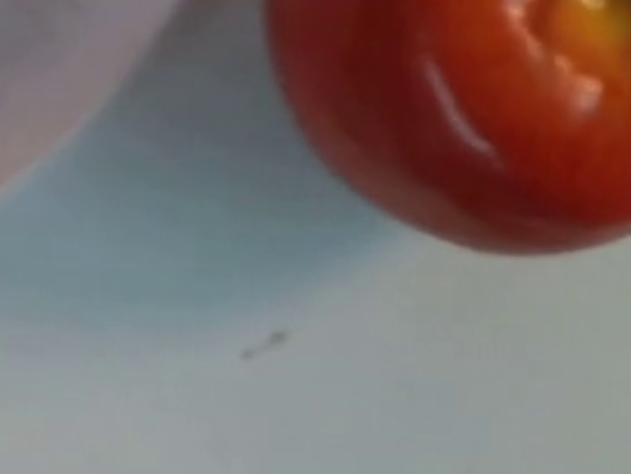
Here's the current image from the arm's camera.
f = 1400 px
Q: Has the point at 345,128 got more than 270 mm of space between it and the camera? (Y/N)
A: N
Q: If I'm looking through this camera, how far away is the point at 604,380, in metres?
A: 0.263
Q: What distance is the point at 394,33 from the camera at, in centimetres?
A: 18.4
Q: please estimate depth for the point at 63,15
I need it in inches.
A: 9.1
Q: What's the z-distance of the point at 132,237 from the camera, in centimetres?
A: 24.4
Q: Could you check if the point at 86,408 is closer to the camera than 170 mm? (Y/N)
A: N
